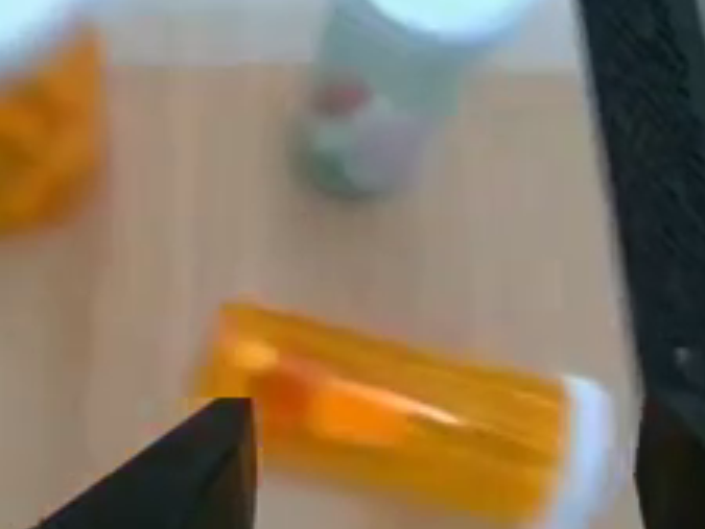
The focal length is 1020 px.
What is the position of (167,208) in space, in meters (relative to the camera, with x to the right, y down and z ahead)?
(-0.031, -0.010, 0.173)

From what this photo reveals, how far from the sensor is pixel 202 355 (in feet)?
0.544

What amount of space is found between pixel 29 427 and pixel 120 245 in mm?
33

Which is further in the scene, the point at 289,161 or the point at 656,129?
the point at 656,129

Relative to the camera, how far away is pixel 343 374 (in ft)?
0.553

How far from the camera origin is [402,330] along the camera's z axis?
0.174m

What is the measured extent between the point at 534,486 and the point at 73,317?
8.1 cm

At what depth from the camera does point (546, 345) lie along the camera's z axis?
0.178 metres

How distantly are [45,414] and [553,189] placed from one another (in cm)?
9.7

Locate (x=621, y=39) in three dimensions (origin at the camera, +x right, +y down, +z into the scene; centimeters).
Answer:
(18.6, -15.5, 69.9)

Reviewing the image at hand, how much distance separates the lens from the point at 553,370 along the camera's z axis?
17.7 cm

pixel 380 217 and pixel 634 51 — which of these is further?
pixel 634 51

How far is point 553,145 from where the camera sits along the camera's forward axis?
0.190 m

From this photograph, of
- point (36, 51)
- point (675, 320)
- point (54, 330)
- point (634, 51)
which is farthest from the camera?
point (634, 51)

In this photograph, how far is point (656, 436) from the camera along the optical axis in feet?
0.326

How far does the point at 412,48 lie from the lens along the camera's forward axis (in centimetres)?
12.7

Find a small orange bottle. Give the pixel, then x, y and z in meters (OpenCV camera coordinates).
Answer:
(402,414), at (0.008, 0.025, 0.169)
